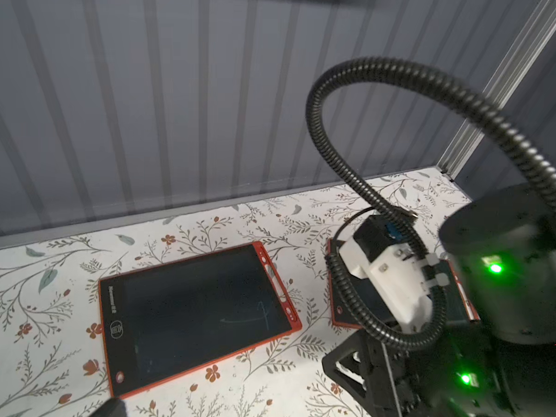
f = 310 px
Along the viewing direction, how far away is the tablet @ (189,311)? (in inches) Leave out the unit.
15.1
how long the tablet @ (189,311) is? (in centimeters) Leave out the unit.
22.2
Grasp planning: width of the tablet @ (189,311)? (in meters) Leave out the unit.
0.140
